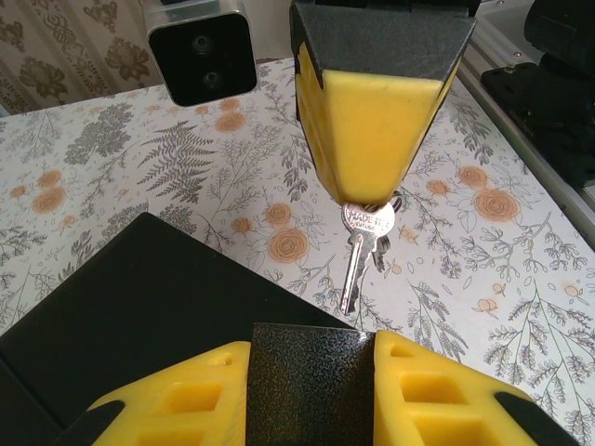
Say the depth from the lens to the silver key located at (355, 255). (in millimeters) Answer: 106 mm
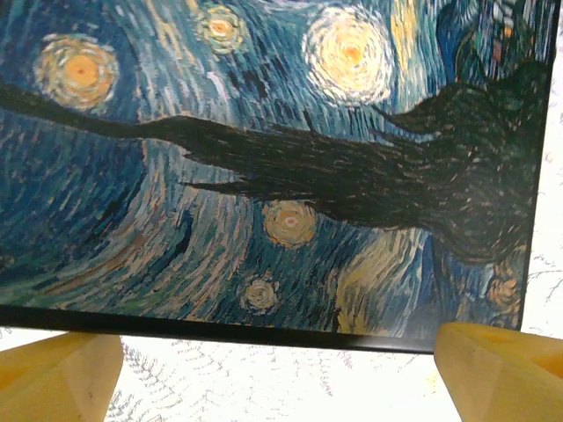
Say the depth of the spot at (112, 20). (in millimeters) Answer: 81 mm
